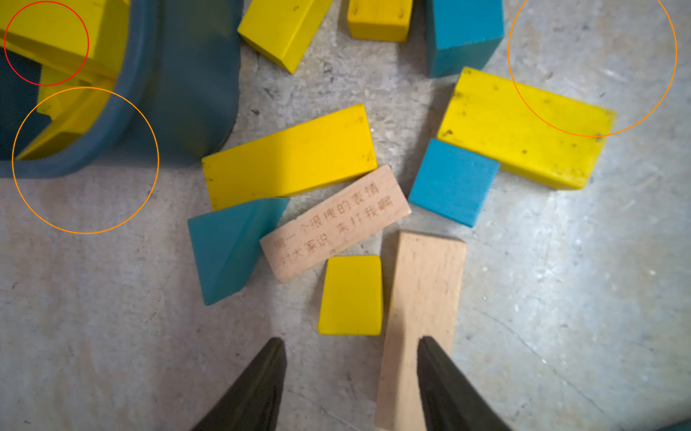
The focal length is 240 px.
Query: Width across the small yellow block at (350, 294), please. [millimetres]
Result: I'd estimate 29 mm.
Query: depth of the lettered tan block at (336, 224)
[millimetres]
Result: The camera is 116 mm from the lettered tan block at (336, 224).
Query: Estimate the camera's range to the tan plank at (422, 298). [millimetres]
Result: The depth is 110 mm.
